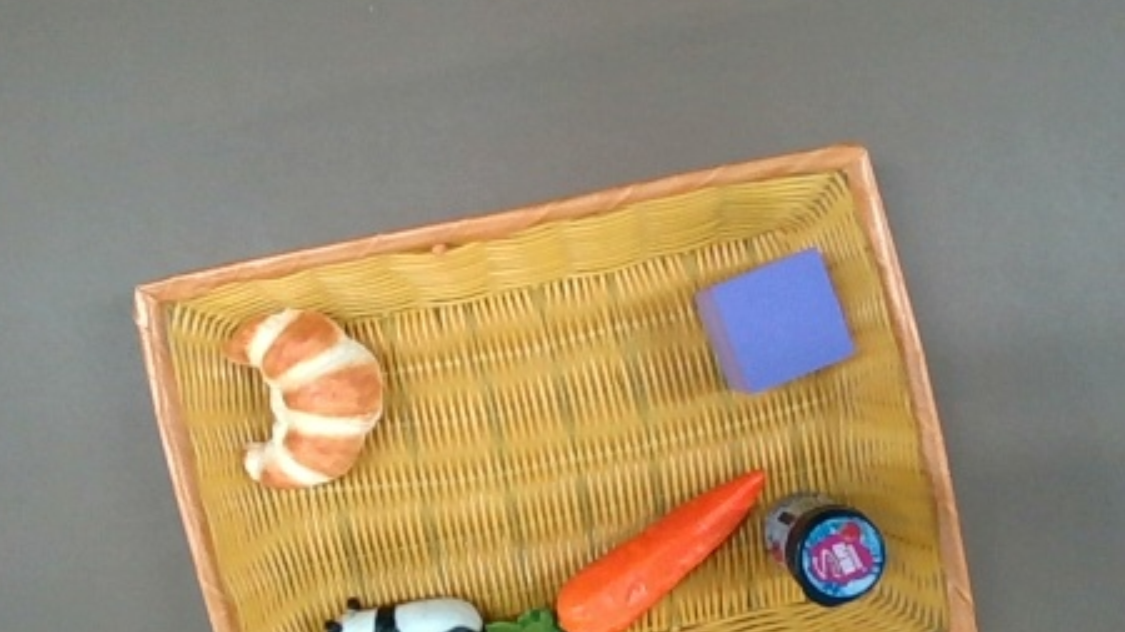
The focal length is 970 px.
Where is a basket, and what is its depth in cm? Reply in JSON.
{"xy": [558, 405], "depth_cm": 57.3}
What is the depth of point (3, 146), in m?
0.568
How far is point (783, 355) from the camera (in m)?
0.509
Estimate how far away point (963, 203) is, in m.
0.576
